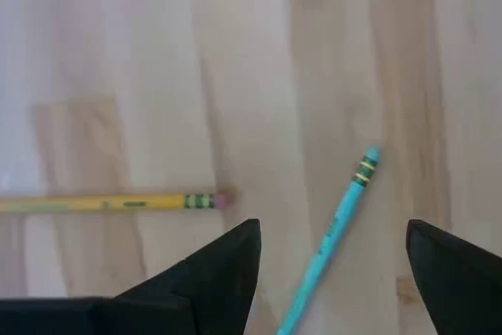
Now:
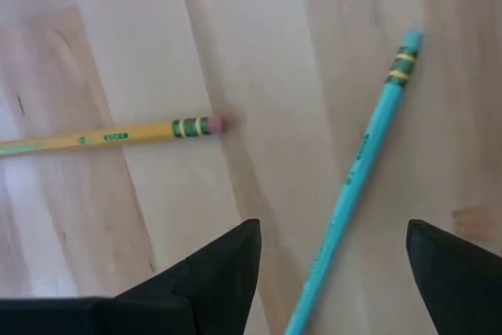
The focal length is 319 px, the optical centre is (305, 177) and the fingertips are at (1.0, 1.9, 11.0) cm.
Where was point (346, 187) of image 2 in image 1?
[317, 256]
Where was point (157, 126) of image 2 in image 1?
[171, 198]
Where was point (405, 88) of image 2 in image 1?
[365, 188]
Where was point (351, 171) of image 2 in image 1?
[322, 245]
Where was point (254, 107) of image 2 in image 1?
[251, 190]
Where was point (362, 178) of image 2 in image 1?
[330, 251]
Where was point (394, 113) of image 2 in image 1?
[357, 204]
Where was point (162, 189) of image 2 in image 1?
[167, 248]
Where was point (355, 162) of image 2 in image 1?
[325, 238]
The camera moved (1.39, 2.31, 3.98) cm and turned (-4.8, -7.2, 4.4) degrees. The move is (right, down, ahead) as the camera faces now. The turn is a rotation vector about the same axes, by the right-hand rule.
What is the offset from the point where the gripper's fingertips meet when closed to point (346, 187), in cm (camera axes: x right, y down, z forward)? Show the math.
In image 1: (317, 256)
Lens distortion: small
Corrected for the turn = (317, 256) rotated by (4.8, 7.2, -4.4) degrees = (362, 226)
Disparity in y = 226 - 187 = 39 px
Pixels from centre = 226 - 177 = 49 px
Depth = (focal length · move down - pixels from centre · move ahead) / disparity = (319 · 2.31 - 49 · 3.98) / 39 = (736.89 - 195.02) / 39 = 541.87 / 39 = 13.9 cm
Right of the camera = (x - centre x) · depth / focal length = (346 - 305) · 13.9 / 319 = 1.8 cm
Down from the camera = (y - centre y) · depth / focal length = (187 - 177) · 13.9 / 319 = 0.4 cm
From the fingertips = (right, down, depth) - fingertips = (1.8, 0.4, 13.9) - (1.0, 1.9, 11.0) = (0.8, -1.5, 2.9) cm
Is that point where the fingertips would close? no
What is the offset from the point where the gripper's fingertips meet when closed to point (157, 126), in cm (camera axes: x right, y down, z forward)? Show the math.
In image 1: (171, 198)
Lens distortion: small
Corrected for the turn = (171, 198) rotated by (4.8, 7.2, -4.4) degrees = (217, 179)
Disparity in x = 217 - 157 = 60 px
Pixels from centre = 217 - 305 = -88 px
Depth = (focal length · move right - pixels from centre · move ahead) / disparity = (319 · 1.39 - (-88) · 3.98) / 60 = (443.41 - (-350.24)) / 60 = 793.65 / 60 = 13.2 cm
Right of the camera = (x - centre x) · depth / focal length = (157 - 305) · 13.2 / 319 = -6.1 cm
Down from the camera = (y - centre y) · depth / focal length = (126 - 177) · 13.2 / 319 = -2.1 cm
From the fingertips = (right, down, depth) - fingertips = (-6.1, -2.1, 13.2) - (1.0, 1.9, 11.0) = (-7.1, -4.0, 2.2) cm
Is that point where the fingertips would close? no
